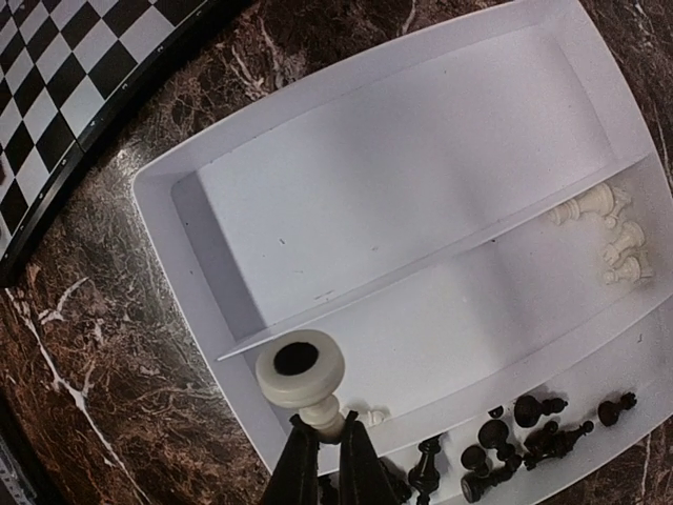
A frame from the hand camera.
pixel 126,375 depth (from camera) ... 0.21 m
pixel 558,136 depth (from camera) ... 0.17 m
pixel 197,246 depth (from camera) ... 0.20 m
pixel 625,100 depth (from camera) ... 0.14 m
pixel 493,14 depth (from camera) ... 0.14 m
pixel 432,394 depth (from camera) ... 0.19 m
